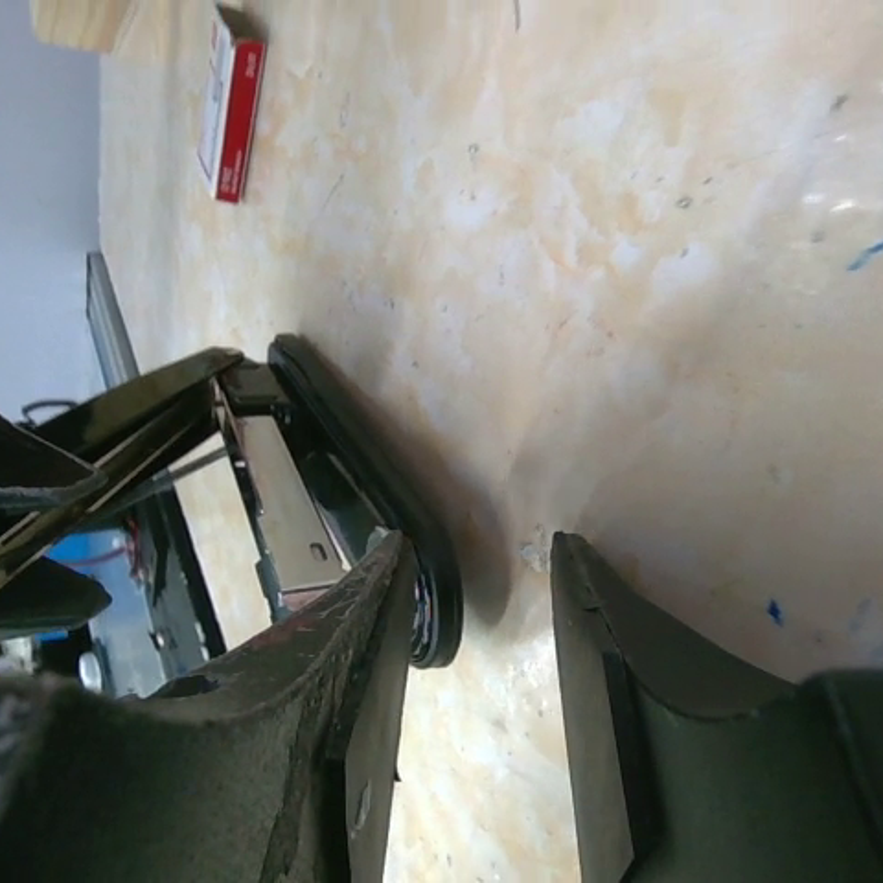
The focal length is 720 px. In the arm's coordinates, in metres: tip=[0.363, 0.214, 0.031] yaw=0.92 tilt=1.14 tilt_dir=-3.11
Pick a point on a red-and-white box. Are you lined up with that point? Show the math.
Red-and-white box: at (238, 50)
Spot straight below the gripper: (552, 535)
Gap right in the image ≈ -0.171 m
Gap up in the image ≈ 0.160 m
Image right, in the arm's axes = (cos(yaw), sin(yaw)) = (cos(0.92), sin(0.92)) = (0.606, 0.796)
Image up, in the arm's axes = (-sin(yaw), cos(yaw)) = (-0.796, 0.606)
Move = gap right × image right + gap up × image up = -0.171 × (0.606, 0.796) + 0.160 × (-0.796, 0.606) = (-0.231, -0.039) m
Target = tip + move = (0.363, 0.214) + (-0.231, -0.039) = (0.132, 0.175) m
Distance to move = √((-0.231)² + (-0.039)²) = 0.234 m
Lined up (within 0.02 m)? 0.234 ≥ 0.02, so no
